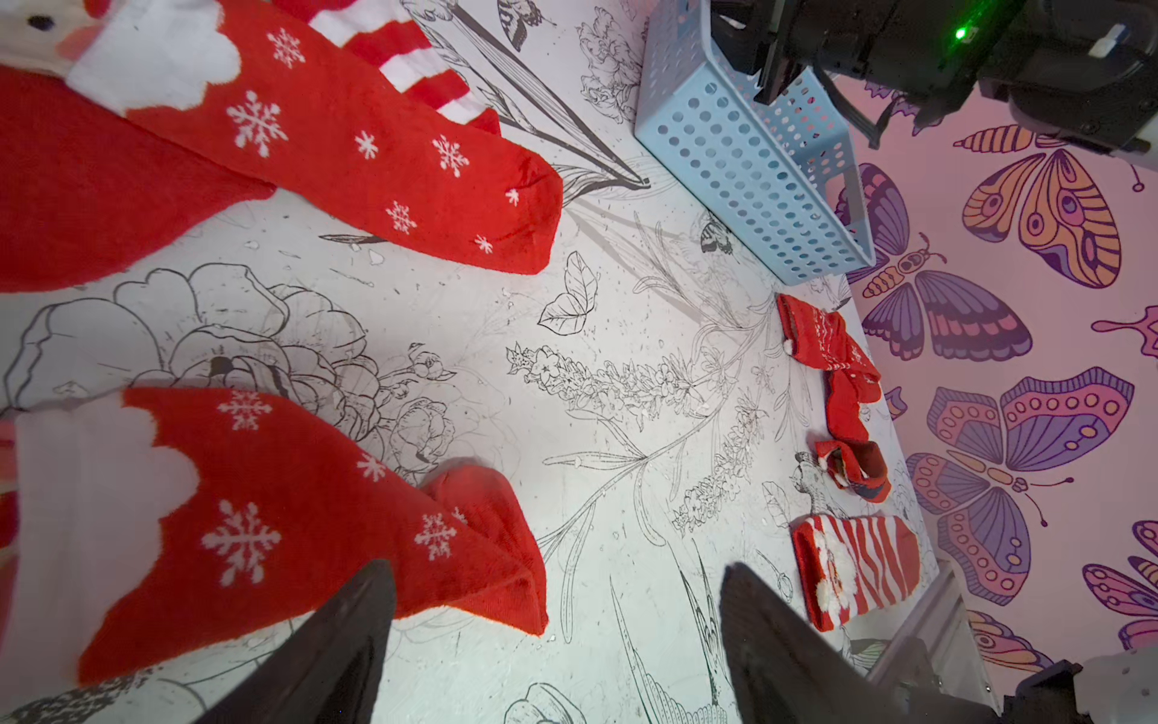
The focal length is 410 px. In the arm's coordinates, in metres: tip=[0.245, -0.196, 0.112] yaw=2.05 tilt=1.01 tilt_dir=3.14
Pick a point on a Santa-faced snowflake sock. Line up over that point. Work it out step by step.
Santa-faced snowflake sock: at (207, 511)
Spot straight below the gripper: (441, 564)
Gap right in the picture ≈ -0.073 m
Gap up in the picture ≈ 0.016 m
Picture right, in the arm's axes = (cos(yaw), sin(yaw)) = (cos(2.05), sin(2.05)) = (-0.461, 0.887)
Picture up, in the arm's axes = (-sin(yaw), cos(yaw)) = (-0.887, -0.461)
Move = gap right × picture right + gap up × picture up = -0.073 × (-0.461, 0.887) + 0.016 × (-0.887, -0.461) = (0.019, -0.072) m
New position = tip + move = (0.245, -0.196) + (0.019, -0.072) = (0.264, -0.268) m
Length of the move = √(0.019² + (-0.072)²) = 0.074 m
Lined up before moving (within 0.02 m)? 0.074 ≥ 0.02, so no
